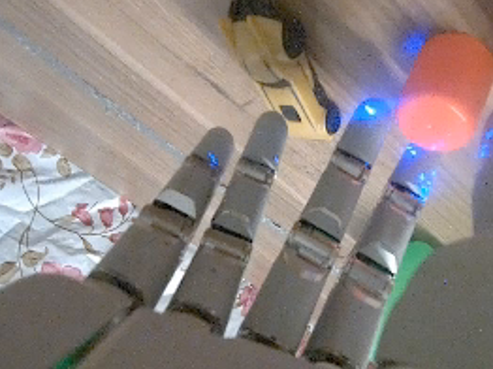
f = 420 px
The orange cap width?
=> 2.4 centimetres.
